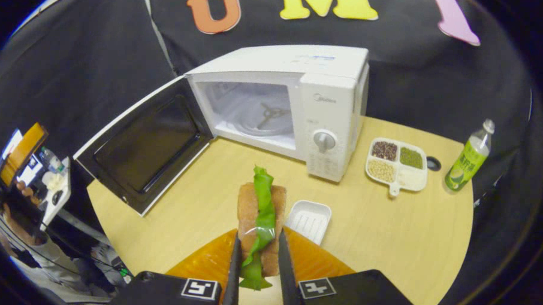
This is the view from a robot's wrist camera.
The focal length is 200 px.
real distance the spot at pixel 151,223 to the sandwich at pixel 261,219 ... 42.3 cm
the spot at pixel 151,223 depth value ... 38.4 cm
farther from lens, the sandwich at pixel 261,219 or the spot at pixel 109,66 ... The spot at pixel 109,66
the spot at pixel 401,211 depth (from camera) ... 31.8 cm
